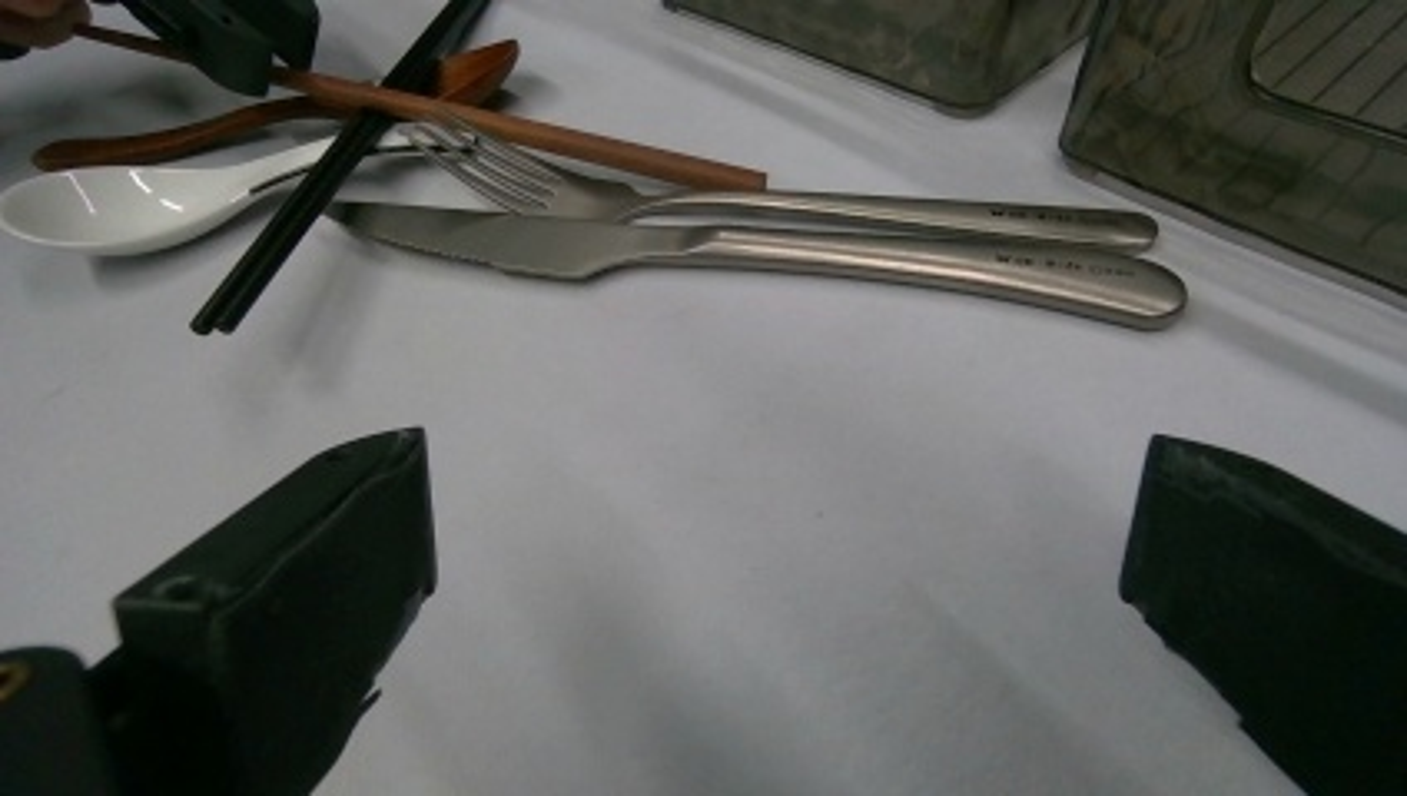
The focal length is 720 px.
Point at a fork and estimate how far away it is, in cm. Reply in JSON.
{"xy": [529, 187], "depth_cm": 21.0}
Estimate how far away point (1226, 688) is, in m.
0.074
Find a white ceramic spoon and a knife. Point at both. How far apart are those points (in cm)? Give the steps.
White ceramic spoon: at (111, 210), depth ≈ 21.6 cm
Knife: at (1093, 283), depth ≈ 15.5 cm
Difference across the image ≈ 26.5 cm
Depth difference = 21.6 - 15.5 = 6.1 cm
Straight-line distance = √(difference across the image² + depth difference²) = √(26.5² + 6.1²) = 27.2 cm
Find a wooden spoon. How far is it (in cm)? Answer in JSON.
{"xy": [472, 74], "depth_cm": 23.3}
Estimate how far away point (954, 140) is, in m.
0.201
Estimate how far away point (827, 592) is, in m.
0.126
